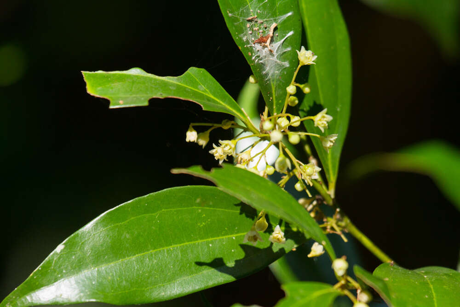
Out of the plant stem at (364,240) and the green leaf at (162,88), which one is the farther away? the plant stem
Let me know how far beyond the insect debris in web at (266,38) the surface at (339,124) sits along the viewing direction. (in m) about 0.039 meters
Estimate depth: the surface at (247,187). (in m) about 0.160 meters
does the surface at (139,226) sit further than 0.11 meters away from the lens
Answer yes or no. yes
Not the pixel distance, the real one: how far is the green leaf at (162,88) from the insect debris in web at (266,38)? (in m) about 0.037 meters
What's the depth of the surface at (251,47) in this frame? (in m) about 0.189 meters
